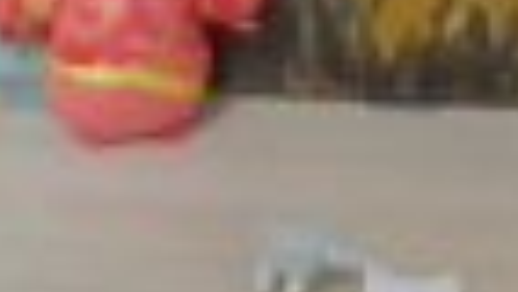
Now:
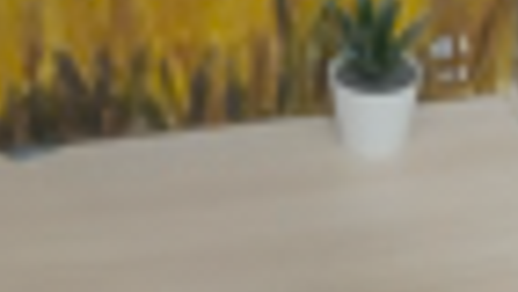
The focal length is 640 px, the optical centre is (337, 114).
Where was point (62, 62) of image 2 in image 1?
[474, 15]
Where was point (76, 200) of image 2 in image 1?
[477, 154]
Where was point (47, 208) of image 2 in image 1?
[446, 156]
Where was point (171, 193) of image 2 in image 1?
out of view
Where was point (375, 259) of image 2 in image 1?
out of view
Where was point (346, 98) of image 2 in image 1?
out of view
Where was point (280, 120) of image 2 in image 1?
out of view
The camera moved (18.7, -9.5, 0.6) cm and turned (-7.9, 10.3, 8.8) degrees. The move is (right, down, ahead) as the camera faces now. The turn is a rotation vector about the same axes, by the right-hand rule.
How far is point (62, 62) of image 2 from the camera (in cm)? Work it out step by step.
Match in image 1: (474, 15)
Lens distortion: too large to triangulate
Depth ≈ 40.6 cm
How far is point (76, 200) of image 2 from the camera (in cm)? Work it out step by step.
Match in image 1: (477, 154)
Lens distortion: too large to triangulate
Depth ≈ 39.6 cm
